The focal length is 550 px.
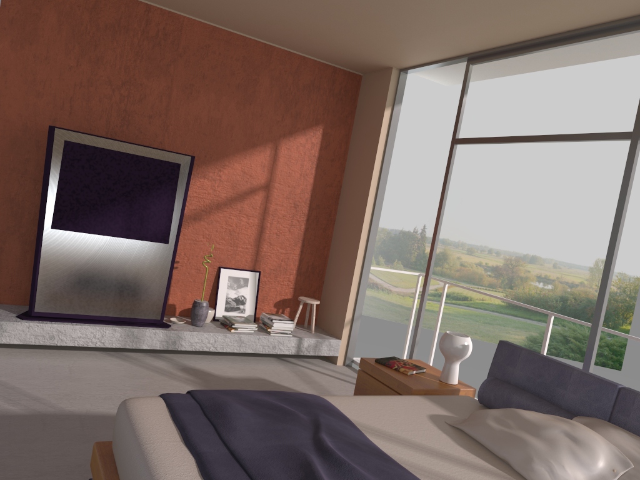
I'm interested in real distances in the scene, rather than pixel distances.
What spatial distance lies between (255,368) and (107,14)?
347 centimetres

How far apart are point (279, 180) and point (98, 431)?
10.6 ft

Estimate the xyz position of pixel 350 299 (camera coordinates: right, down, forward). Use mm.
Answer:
(319, 628, 5829)

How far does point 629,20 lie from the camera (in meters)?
3.57

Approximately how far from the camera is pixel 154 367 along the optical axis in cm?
473

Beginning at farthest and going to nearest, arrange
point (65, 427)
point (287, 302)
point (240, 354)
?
point (287, 302), point (240, 354), point (65, 427)

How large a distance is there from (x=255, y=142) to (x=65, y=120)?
5.85 ft

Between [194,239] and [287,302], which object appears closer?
[194,239]

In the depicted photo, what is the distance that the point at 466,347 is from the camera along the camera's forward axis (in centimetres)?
374

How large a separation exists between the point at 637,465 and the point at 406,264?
66.1 feet

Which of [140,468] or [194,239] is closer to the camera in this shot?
[140,468]

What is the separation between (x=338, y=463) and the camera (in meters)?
2.15

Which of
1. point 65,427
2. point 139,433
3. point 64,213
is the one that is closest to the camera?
point 139,433

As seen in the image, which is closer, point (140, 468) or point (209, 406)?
point (140, 468)

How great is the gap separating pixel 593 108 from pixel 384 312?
11.2 meters

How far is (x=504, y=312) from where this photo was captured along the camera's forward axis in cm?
2177

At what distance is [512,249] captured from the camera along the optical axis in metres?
21.7

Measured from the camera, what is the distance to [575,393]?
3.08 meters

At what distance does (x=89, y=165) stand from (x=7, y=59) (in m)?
1.10

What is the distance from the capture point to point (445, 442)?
272 centimetres

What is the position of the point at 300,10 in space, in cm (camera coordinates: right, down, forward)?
(-16, -188, 454)

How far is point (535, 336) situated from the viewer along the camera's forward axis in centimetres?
2158

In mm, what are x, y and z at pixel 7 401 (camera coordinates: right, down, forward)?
(-2011, 1041, 3570)
